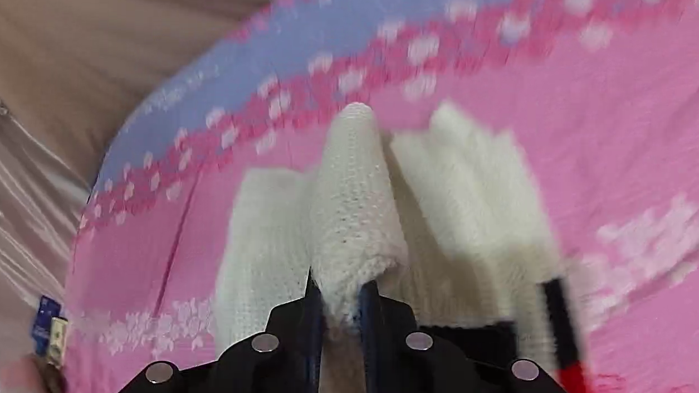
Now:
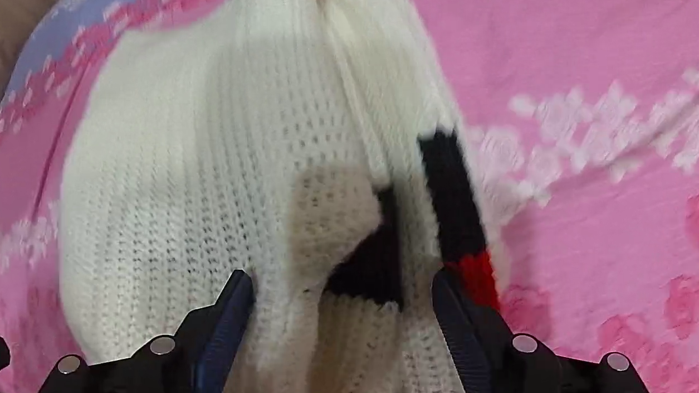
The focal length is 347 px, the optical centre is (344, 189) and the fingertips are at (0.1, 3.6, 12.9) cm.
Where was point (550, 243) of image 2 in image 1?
[626, 339]
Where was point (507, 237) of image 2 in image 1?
[595, 340]
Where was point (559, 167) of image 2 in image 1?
[634, 279]
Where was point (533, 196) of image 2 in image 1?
[615, 306]
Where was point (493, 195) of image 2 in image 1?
[585, 310]
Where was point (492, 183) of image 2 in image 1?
[585, 301]
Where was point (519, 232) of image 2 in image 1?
[604, 334]
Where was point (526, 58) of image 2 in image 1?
[609, 185]
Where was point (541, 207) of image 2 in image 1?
[621, 314]
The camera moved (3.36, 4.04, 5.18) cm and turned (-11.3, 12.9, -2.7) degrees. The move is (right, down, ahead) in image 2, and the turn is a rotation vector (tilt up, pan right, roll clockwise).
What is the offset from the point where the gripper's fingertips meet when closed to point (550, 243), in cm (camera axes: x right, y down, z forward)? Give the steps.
Match in image 1: (626, 339)
Lens distortion: too large to triangulate
Depth by eye ≈ 13.5 cm
Right of the camera ≈ 9.3 cm
Down from the camera ≈ 2.4 cm
Offset = (right, down, depth) - fingertips = (9.3, 2.4, 13.5) - (0.1, 3.6, 12.9) = (9.2, -1.2, 0.6) cm
If I closed now, would that point be between the fingertips? no
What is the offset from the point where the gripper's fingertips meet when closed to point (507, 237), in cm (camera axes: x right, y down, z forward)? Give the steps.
Match in image 1: (595, 340)
Lens distortion: too large to triangulate
Depth by eye ≈ 14.3 cm
Right of the camera ≈ 7.4 cm
Down from the camera ≈ 2.2 cm
Offset = (right, down, depth) - fingertips = (7.4, 2.2, 14.3) - (0.1, 3.6, 12.9) = (7.3, -1.4, 1.4) cm
If I closed now, would that point be between the fingertips? no
